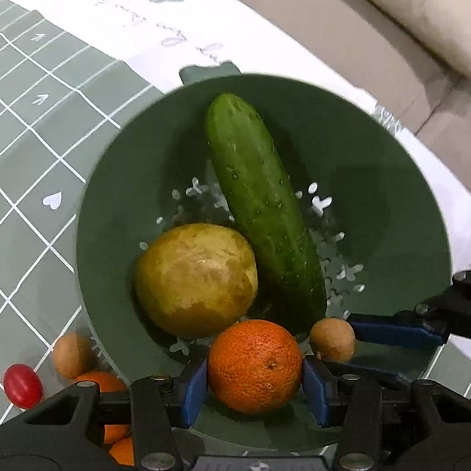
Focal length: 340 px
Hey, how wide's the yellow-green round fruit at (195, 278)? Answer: 6.4 centimeters
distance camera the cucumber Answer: 16.8 centimeters
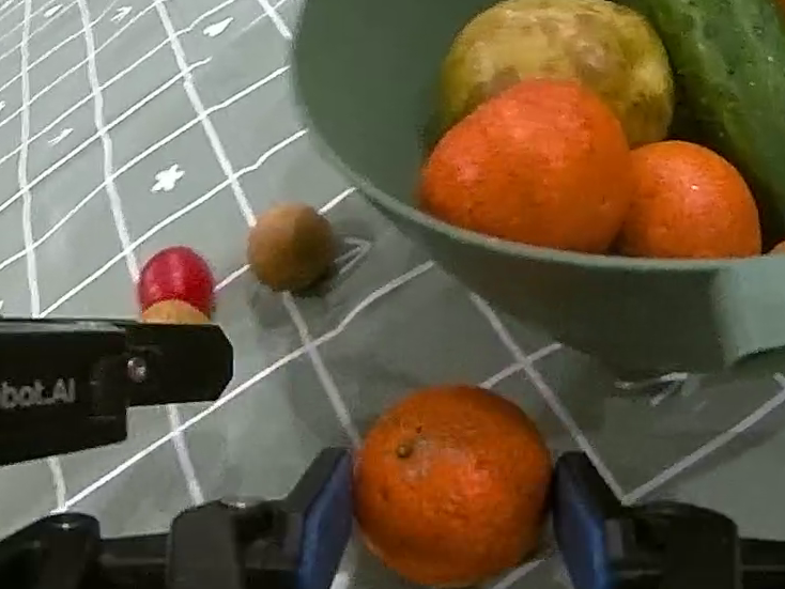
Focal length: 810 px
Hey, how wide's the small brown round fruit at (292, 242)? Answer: 2.6 centimeters
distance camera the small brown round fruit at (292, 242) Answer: 23.4 centimeters
